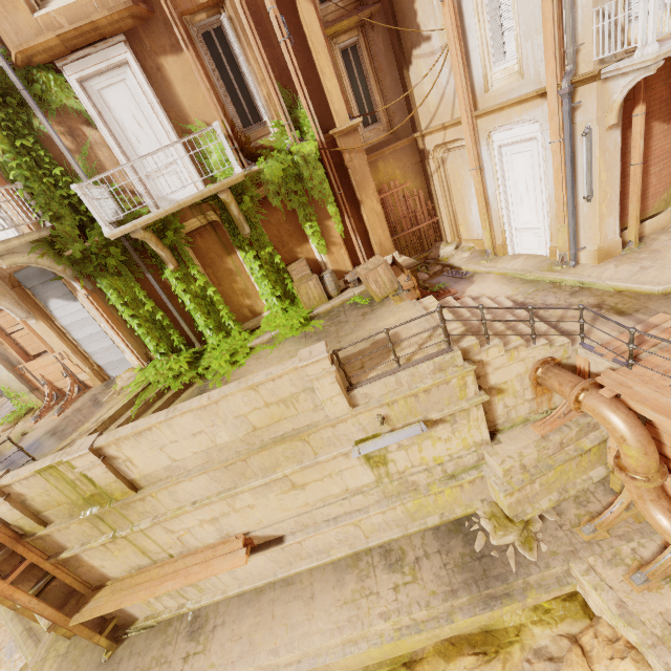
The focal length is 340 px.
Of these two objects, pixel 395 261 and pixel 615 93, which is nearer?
pixel 615 93

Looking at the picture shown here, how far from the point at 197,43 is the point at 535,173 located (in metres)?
9.64

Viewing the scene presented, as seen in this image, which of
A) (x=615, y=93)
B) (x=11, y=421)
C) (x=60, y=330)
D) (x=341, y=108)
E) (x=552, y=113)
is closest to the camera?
(x=615, y=93)

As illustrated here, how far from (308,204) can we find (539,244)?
24.3ft

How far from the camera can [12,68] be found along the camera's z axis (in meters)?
7.73

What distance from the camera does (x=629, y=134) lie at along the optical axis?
27.1 feet

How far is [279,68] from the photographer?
29.9ft

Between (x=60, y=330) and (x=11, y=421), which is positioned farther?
(x=11, y=421)

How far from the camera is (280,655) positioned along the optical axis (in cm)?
755

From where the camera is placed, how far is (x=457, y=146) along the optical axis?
1127 centimetres

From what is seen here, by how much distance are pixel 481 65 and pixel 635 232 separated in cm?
615

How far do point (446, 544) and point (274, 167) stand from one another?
35.4 ft

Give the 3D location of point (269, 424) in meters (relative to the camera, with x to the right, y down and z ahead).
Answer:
(-1.39, 1.88, 7.10)

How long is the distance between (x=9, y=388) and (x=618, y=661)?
17818mm

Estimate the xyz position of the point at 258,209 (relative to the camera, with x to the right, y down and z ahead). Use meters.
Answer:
(-2.30, -3.77, 10.02)

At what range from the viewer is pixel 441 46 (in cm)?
976

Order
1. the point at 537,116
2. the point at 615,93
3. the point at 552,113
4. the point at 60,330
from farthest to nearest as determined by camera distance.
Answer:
1. the point at 60,330
2. the point at 537,116
3. the point at 552,113
4. the point at 615,93

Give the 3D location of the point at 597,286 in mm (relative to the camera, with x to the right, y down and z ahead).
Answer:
(6725, -1253, 8625)

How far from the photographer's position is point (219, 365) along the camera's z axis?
10.3m

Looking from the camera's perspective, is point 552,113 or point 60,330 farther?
point 60,330

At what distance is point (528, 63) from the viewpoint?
829 cm

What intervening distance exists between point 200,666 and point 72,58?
14593 millimetres

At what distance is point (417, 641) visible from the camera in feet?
24.9
